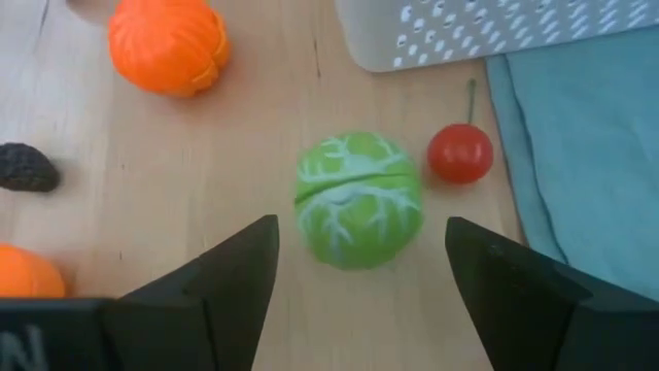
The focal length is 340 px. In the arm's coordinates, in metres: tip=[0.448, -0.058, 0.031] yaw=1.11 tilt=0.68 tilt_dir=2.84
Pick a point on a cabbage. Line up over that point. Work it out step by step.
Cabbage: pixel (358, 198)
Where the gripper would land: (361, 238)
Offset right in the picture ~ -0.001 m
Offset up in the picture ~ 0.013 m
Picture right, in the arm's axes = (cos(yaw), sin(yaw)) = (cos(1.11), sin(1.11)) = (0.445, 0.896)
Picture up, in the arm's axes = (-sin(yaw), cos(yaw)) = (-0.896, 0.445)
Move = offset right * picture right + offset up * picture up = -0.001 * (0.445, 0.896) + 0.013 * (-0.896, 0.445) = (-0.012, 0.005) m
Target = tip + move = (0.448, -0.058) + (-0.012, 0.005) = (0.436, -0.053) m
Length of the move = sqrt((-0.012)**2 + 0.005**2) = 0.013 m
Lined up before the move (within 0.02 m)? 0.013 < 0.02, so yes
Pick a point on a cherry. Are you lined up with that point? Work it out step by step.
Cherry: pixel (460, 155)
Where the gripper would land: (361, 238)
Offset right in the picture ~ 0.039 m
Offset up in the picture ~ 0.035 m
Picture right, in the arm's axes = (cos(yaw), sin(yaw)) = (cos(1.11), sin(1.11)) = (0.445, 0.896)
Picture up, in the arm's axes = (-sin(yaw), cos(yaw)) = (-0.896, 0.445)
Move = offset right * picture right + offset up * picture up = 0.039 * (0.445, 0.896) + 0.035 * (-0.896, 0.445) = (-0.014, 0.051) m
Target = tip + move = (0.448, -0.058) + (-0.014, 0.051) = (0.434, -0.007) m
Length of the move = sqrt((-0.014)**2 + 0.051**2) = 0.053 m
Lined up (within 0.02 m)? 0.053 >= 0.02, so no
